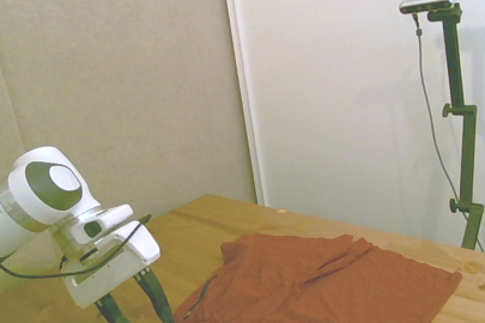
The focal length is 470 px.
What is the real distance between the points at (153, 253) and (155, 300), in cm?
7.7
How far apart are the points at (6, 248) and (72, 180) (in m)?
0.125
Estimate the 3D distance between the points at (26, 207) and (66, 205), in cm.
5.1
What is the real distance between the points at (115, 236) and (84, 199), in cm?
9.1
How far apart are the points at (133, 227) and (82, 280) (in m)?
0.148
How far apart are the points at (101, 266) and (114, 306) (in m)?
0.083
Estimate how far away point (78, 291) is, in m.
0.780
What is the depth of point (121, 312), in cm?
78.0
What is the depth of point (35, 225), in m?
0.653
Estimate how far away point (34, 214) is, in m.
0.642
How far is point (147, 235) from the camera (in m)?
0.728
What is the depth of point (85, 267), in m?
0.763
